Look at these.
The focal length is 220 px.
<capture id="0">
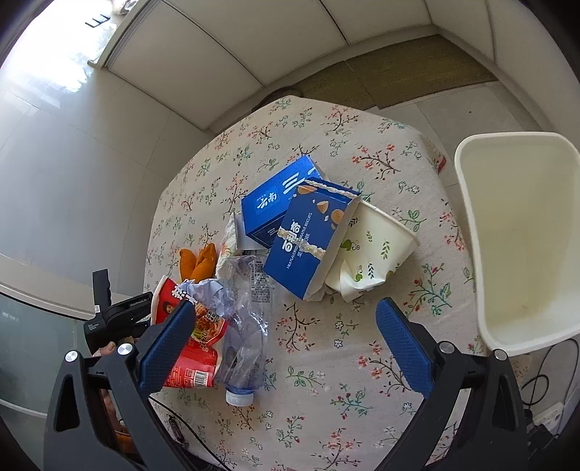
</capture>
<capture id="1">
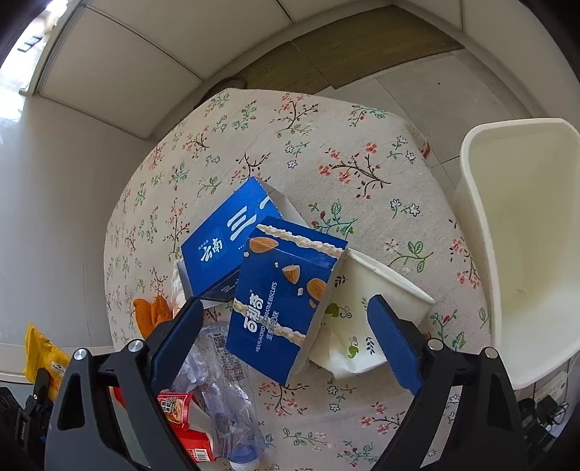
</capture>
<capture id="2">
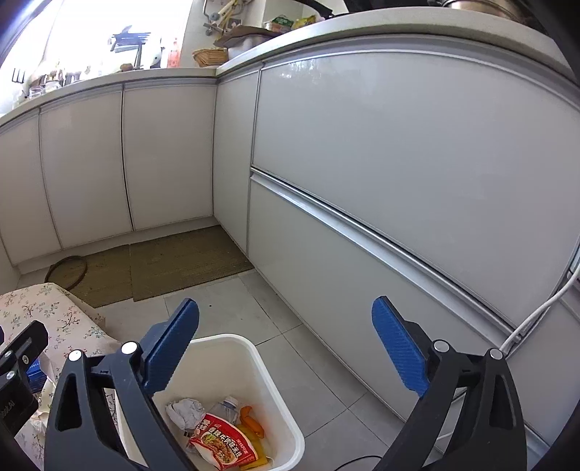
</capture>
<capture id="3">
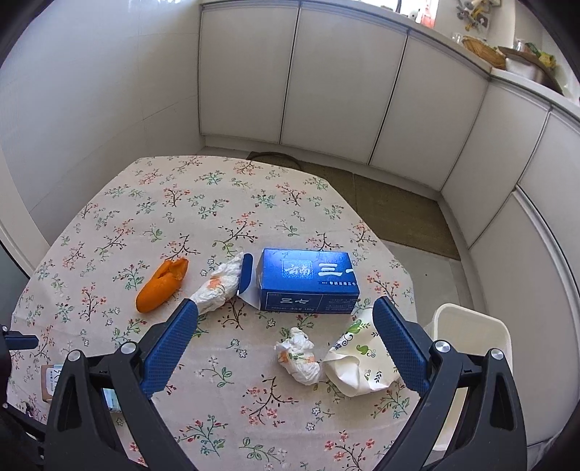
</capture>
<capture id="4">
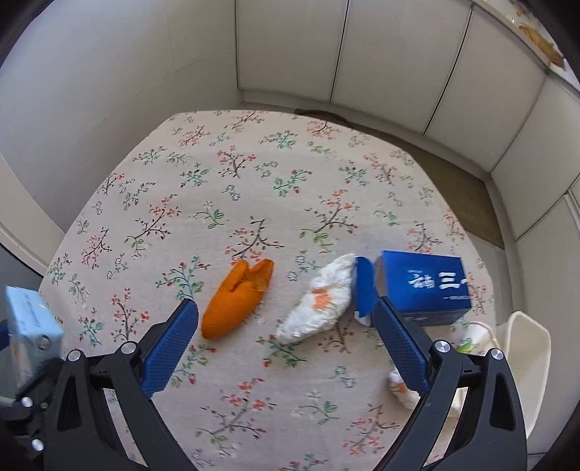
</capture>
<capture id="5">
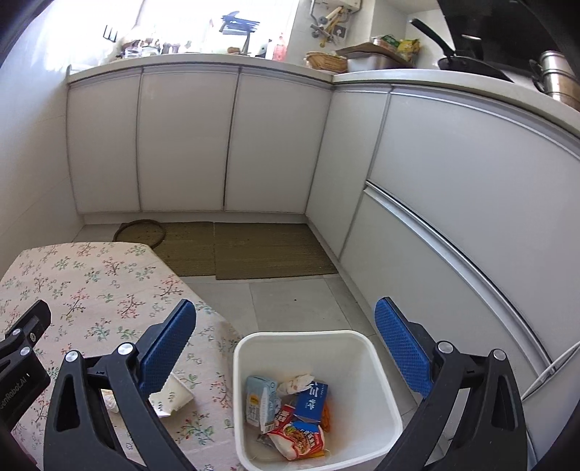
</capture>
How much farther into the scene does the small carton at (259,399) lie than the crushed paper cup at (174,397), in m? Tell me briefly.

Estimated 0.151 meters.

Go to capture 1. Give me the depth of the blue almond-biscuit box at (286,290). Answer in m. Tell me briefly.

Roughly 0.121 meters.

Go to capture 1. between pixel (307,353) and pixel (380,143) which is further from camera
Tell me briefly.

Farther: pixel (380,143)

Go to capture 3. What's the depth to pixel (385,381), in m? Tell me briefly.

Maybe 0.172 meters.

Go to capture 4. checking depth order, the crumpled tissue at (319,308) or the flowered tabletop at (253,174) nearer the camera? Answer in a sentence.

The nearer one is the crumpled tissue.

